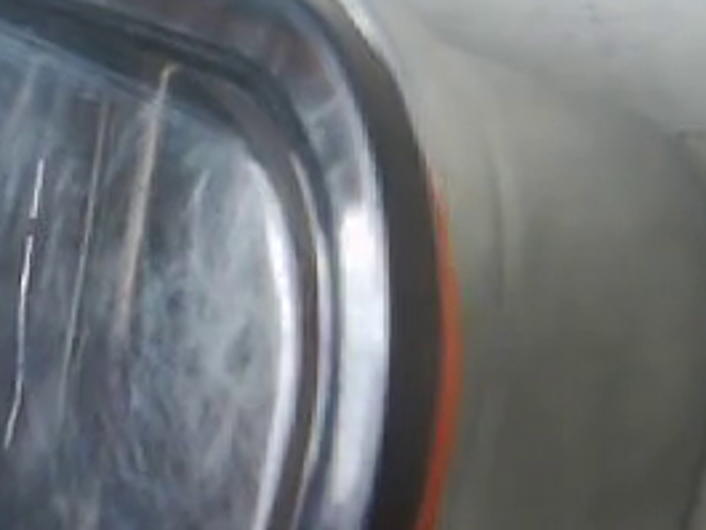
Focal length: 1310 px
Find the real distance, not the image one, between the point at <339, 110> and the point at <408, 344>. about 2.4cm
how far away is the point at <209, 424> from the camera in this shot about 13.1cm
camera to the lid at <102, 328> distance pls about 15.2cm
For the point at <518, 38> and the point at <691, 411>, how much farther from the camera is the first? about 4.6cm
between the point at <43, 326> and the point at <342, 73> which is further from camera the point at <43, 326>
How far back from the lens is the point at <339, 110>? about 12.5cm
